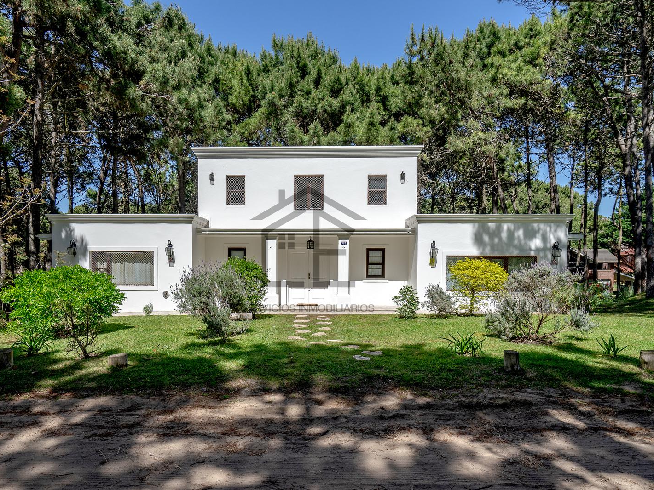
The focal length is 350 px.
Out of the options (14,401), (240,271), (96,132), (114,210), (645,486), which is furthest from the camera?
(114,210)

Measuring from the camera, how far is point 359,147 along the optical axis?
1410 cm

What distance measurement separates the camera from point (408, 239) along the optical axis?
1430 cm

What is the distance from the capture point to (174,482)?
2.78 metres

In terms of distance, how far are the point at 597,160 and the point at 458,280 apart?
14.5 meters

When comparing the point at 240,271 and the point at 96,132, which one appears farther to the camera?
the point at 96,132

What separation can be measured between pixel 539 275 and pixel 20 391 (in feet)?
29.3

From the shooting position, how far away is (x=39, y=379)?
16.3 ft

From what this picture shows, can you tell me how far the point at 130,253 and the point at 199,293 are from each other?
18.7 feet

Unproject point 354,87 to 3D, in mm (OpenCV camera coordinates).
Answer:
(1494, -8700, 19567)

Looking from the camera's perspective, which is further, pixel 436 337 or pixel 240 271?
pixel 240 271

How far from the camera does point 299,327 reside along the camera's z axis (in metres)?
9.55

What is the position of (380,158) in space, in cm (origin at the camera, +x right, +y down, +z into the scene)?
(215, -348, 1436)

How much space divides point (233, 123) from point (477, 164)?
13.0 meters

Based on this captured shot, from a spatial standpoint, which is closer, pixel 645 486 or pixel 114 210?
pixel 645 486

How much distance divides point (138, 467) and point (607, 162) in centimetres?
2477

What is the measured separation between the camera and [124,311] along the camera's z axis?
12.0 m

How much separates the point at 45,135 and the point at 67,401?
1654 centimetres

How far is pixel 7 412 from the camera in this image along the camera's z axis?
3.97 metres

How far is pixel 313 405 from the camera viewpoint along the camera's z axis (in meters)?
4.31

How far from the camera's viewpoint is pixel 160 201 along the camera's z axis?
2398 cm

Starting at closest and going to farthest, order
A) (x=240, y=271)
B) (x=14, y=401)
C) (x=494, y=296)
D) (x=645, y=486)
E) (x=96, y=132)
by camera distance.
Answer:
(x=645, y=486) < (x=14, y=401) < (x=494, y=296) < (x=240, y=271) < (x=96, y=132)

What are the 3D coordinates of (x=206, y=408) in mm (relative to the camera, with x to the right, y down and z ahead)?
(-1441, 1957, 4180)
